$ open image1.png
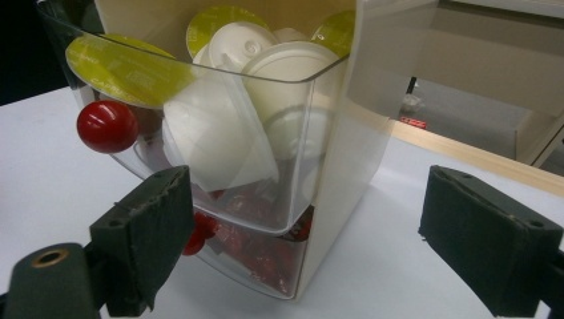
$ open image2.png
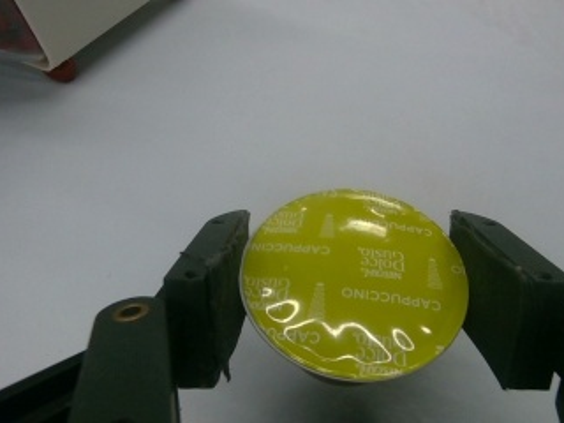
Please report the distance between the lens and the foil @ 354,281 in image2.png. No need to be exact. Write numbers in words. eight centimetres
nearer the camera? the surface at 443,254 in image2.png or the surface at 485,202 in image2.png the surface at 443,254 in image2.png
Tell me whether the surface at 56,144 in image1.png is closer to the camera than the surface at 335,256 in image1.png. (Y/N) N
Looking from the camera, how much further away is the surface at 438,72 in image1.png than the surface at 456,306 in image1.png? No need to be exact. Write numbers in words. one hundred twenty-three centimetres
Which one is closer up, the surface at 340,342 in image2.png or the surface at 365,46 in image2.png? the surface at 340,342 in image2.png
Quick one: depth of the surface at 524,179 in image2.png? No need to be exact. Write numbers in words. seventeen centimetres
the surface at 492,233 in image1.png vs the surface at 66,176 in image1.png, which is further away the surface at 66,176 in image1.png
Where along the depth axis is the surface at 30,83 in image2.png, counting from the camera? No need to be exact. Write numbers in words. twenty-four centimetres
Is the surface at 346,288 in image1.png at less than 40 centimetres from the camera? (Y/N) Y
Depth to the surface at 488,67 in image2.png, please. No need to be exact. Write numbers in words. twenty-three centimetres
